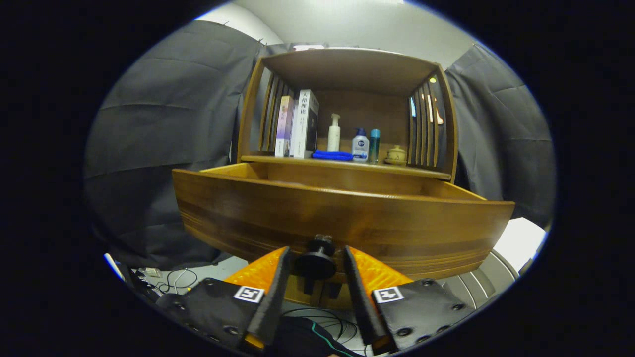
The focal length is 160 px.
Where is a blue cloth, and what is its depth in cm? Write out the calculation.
Pixel: (331, 155)
Edges: (312, 154), (352, 156)
Size in the image = sqrt((352 - 312)**2 + (156 - 154)**2) = 40 px
Physical size ~ 13.4 cm
Distance = focal length * physical size / size in the image = 160 * 13.4 / 40 = 53.6 cm
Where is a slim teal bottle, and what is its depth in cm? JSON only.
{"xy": [373, 151], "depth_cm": 57.3}
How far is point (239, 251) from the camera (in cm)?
18.4
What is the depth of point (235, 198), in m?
0.159
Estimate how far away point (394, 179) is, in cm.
40.7
